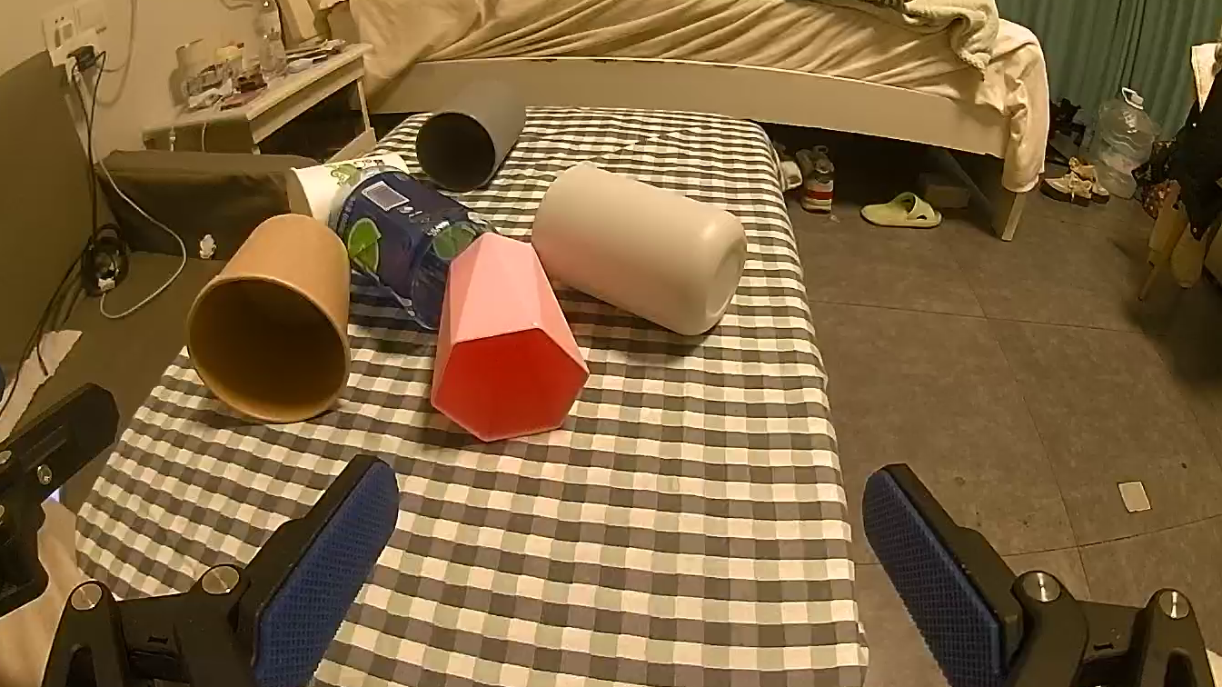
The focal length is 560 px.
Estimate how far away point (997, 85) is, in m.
1.124
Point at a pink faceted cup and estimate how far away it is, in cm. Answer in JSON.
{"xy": [502, 341], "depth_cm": 21.9}
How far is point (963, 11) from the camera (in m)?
1.026
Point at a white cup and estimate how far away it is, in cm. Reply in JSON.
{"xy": [643, 250], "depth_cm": 28.1}
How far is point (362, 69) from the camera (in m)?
1.221
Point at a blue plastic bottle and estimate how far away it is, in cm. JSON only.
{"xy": [407, 236], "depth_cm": 27.7}
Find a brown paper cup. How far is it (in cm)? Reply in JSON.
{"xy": [274, 318], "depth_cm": 29.0}
